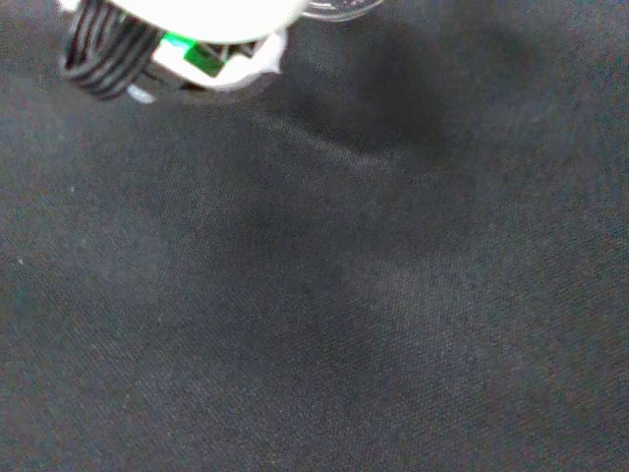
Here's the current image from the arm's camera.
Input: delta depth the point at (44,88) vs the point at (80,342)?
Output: 3.0 cm
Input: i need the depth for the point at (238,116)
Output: 15.2 cm
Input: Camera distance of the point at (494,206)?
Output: 14.1 cm
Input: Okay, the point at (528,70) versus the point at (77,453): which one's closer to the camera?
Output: the point at (77,453)
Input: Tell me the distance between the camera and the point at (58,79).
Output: 15.7 cm
